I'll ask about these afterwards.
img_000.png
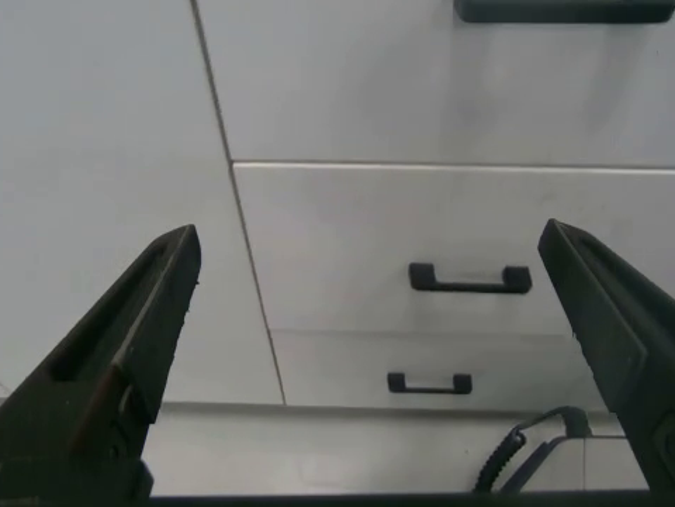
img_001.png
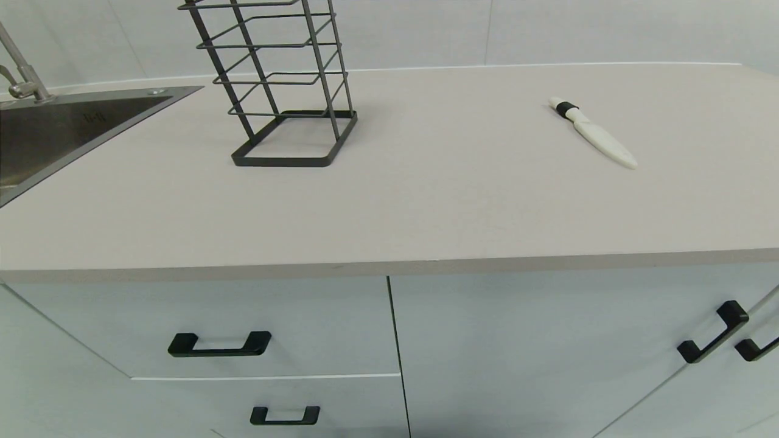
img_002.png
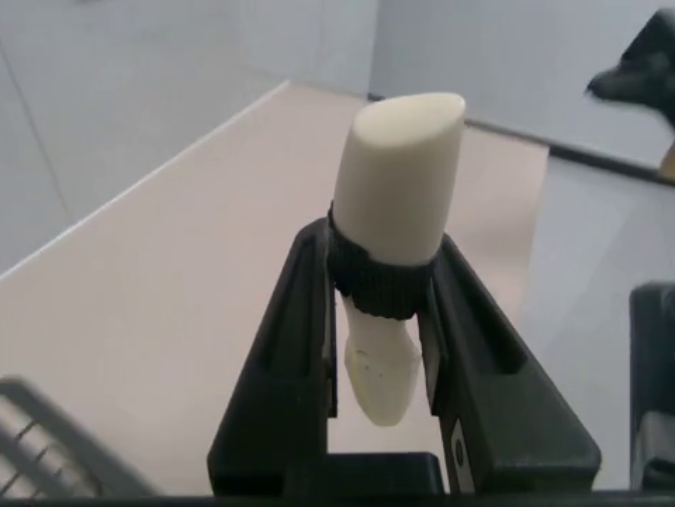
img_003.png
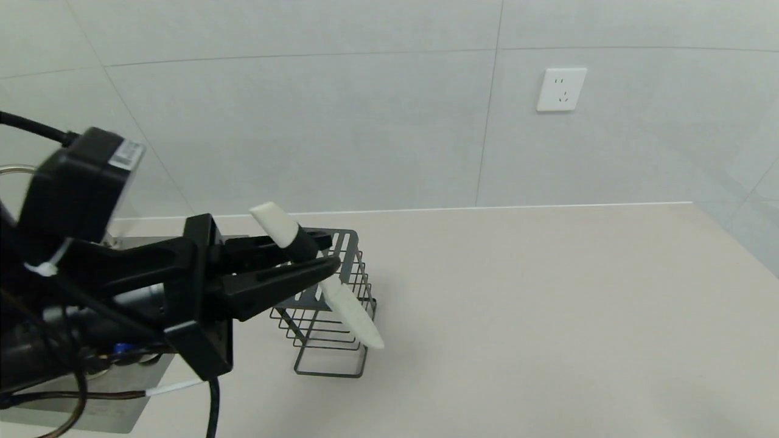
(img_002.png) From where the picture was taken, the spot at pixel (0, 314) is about 0.515 metres away.
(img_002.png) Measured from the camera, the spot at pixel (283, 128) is 0.921 metres away.
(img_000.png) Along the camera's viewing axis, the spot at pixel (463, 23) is 0.245 metres out.
